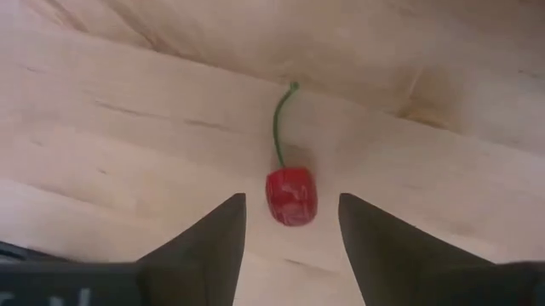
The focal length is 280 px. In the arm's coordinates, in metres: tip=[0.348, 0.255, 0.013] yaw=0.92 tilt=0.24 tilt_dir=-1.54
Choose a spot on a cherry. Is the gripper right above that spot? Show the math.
Cherry: at (290, 195)
Going straight down, the gripper lands at: (298, 192)
Error right in the picture ≈ -0.003 m
Error up in the picture ≈ -0.001 m
Picture right, in the arm's axes = (cos(yaw), sin(yaw)) = (cos(0.92), sin(0.92)) = (0.606, 0.796)
Picture up, in the arm's axes = (-sin(yaw), cos(yaw)) = (-0.796, 0.606)
Move = error right × picture right + error up × picture up = -0.003 × (0.606, 0.796) + (-0.001) × (-0.796, 0.606) = (-0.001, -0.003) m
Goal = tip + move = (0.348, 0.255) + (-0.001, -0.003) = (0.347, 0.252) m
Length of the move = √((-0.001)² + (-0.003)²) = 0.003 m
Lined up (within 0.02 m)? 0.003 < 0.02, so yes
